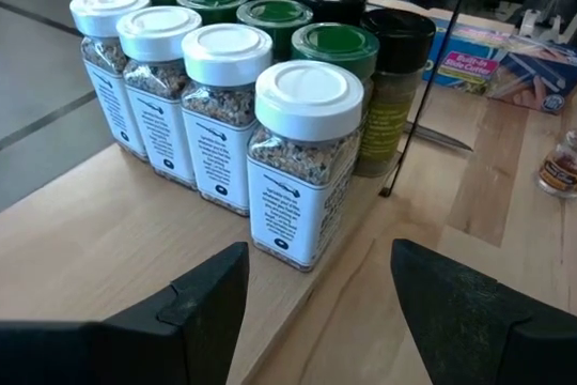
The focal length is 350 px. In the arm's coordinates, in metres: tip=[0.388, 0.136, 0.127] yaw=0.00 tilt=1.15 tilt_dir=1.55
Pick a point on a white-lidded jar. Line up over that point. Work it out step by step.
White-lidded jar: at (303, 160)
Where the gripper would land: below the image
Offset right in the image ≈ -0.002 m
Offset up in the image ≈ 0.054 m
Image right, in the arm's axes = (cos(yaw), sin(yaw)) = (cos(0.00), sin(0.00)) = (1.000, 0.000)
Image up, in the arm's axes = (-sin(yaw), cos(yaw)) = (0.000, 1.000)
Move = offset right × image right + offset up × image up = -0.002 × (1.000, 0.000) + 0.054 × (0.000, 1.000) = (-0.002, 0.054) m
Target = tip + move = (0.388, 0.136) + (-0.002, 0.054) = (0.386, 0.190) m
Distance to move = √((-0.002)² + 0.054²) = 0.054 m
Already lined up (within 0.02 m)? 0.054 ≥ 0.02, so no
